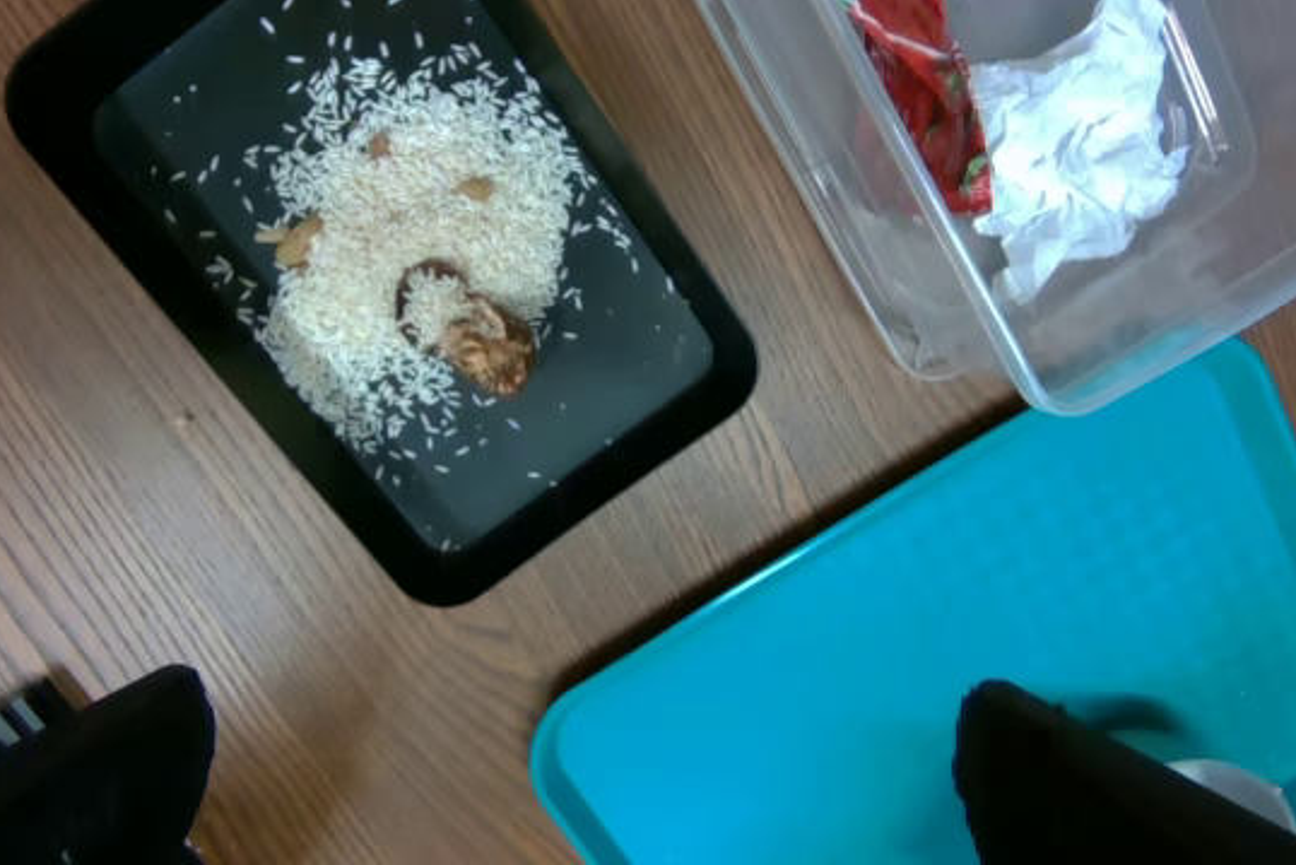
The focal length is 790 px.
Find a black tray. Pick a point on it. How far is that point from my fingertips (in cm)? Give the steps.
Where the fingertips would meet: pixel (582, 711), depth ≈ 9.5 cm
Black tray: pixel (148, 90), depth ≈ 32.0 cm
Forward = object depth - fingertip depth = 32.0 - 9.5 = 22.5 cm
Right of the fingertips ≈ -18.2 cm
Down from the fingertips ≈ -17.6 cm
Distance = sqrt(forward^2 + right^2 + down^2) = sqrt(22.5^2 + (-18.2)^2 + (-17.6)^2) = 33.9 cm
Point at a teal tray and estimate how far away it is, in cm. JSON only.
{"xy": [1102, 562], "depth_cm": 40.6}
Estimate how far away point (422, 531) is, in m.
0.375
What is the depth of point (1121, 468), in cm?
39.5
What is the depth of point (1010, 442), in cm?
38.5
